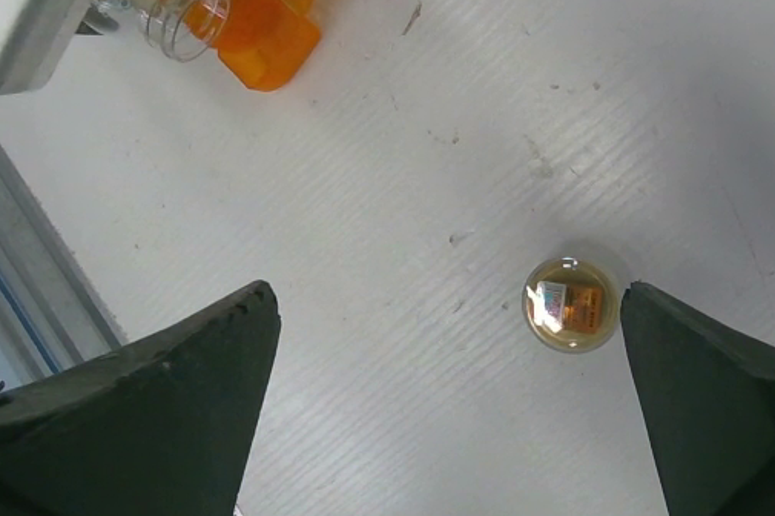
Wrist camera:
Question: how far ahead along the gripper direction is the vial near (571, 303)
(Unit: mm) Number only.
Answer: 43

